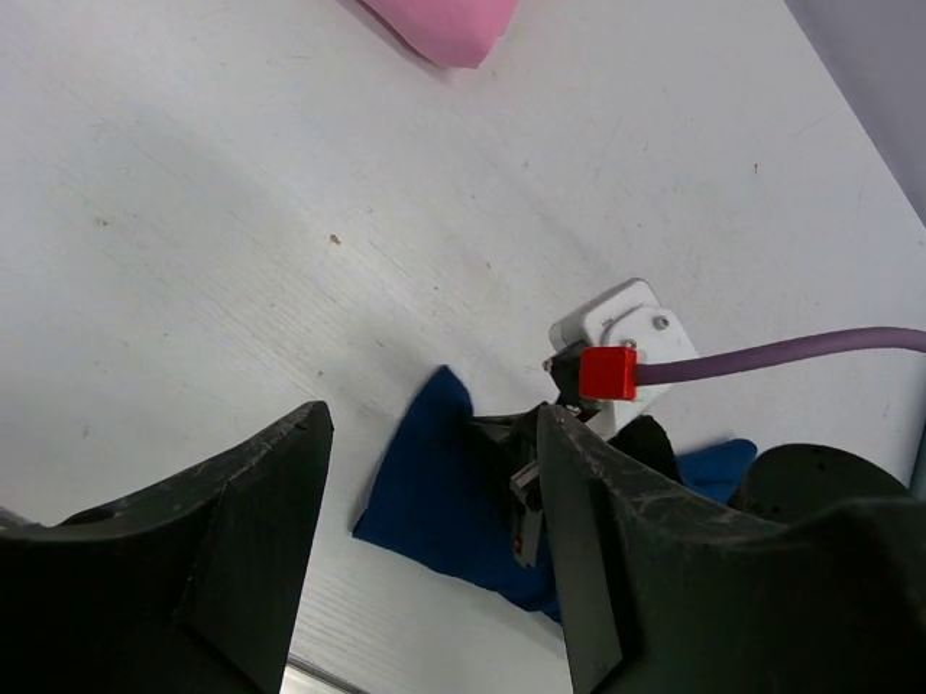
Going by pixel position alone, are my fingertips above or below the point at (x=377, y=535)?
above
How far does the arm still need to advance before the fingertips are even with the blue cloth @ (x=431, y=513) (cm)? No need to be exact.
about 6 centimeters
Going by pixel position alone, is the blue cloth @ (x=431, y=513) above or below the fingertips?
below
